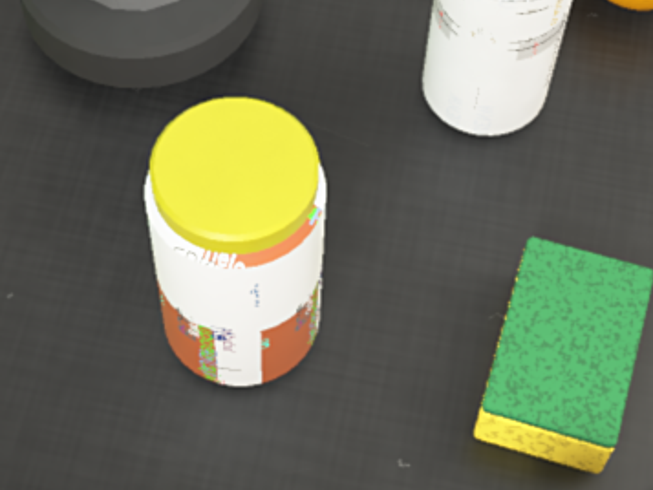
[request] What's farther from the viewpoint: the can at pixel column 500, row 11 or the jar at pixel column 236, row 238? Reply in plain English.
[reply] The can is the more distant one.
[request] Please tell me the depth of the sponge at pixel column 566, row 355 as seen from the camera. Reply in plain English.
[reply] Roughly 0.705 meters.
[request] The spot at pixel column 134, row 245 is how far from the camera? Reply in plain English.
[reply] 0.770 meters.
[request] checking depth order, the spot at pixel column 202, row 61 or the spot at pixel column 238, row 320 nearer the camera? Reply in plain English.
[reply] That would be the spot at pixel column 238, row 320.
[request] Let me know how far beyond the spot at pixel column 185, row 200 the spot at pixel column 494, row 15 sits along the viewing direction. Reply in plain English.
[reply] Estimated 0.099 meters.
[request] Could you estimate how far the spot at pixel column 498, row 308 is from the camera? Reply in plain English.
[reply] About 0.759 meters.
